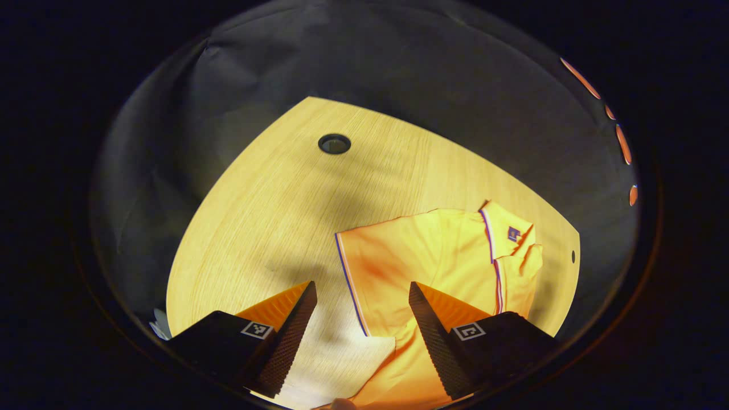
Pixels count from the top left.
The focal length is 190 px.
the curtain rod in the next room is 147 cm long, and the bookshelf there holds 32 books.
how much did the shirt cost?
i can't tell what the shirt cost from a photo.

Please report the distance between the lens and the spot at pixel <361, 94>. (in millimeters) Just the number.
328

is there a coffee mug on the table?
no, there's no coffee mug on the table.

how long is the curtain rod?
the curtain rod is 147 cm long.

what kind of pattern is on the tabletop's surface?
it has a light wood grain pattern.

